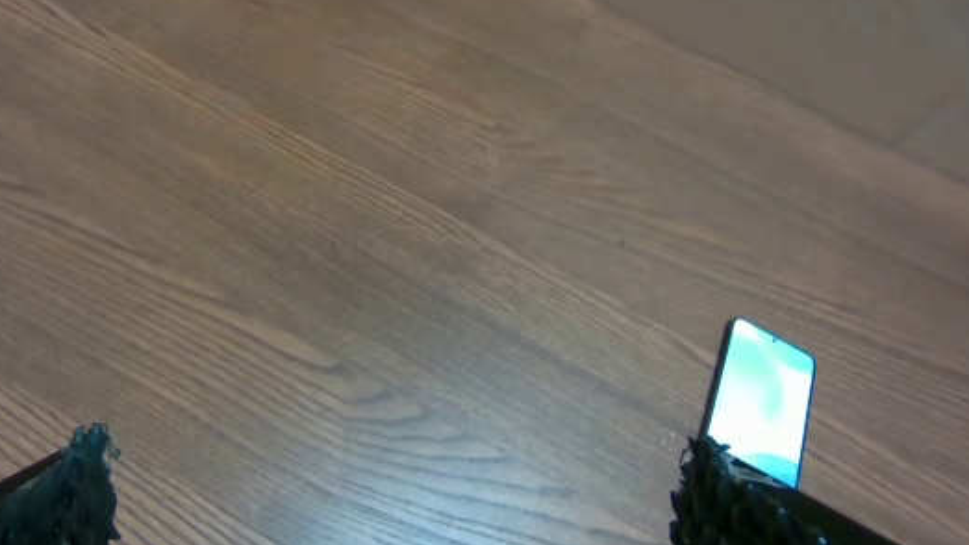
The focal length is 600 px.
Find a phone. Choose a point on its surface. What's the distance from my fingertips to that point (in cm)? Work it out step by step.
Where the fingertips would meet: pixel (397, 477), depth ≈ 9.5 cm
Phone: pixel (762, 386), depth ≈ 47.9 cm
Forward = object depth − fingertip depth = 47.9 − 9.5 = 38.4 cm
Right of the fingertips ≈ 28.8 cm
Down from the fingertips ≈ 6.4 cm
Total distance = √(forward² + right² + down²) = √(38.4² + 28.8² + 6.4²) = 48.4 cm
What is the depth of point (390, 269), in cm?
47.5
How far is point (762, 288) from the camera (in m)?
0.54
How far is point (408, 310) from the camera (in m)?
0.46
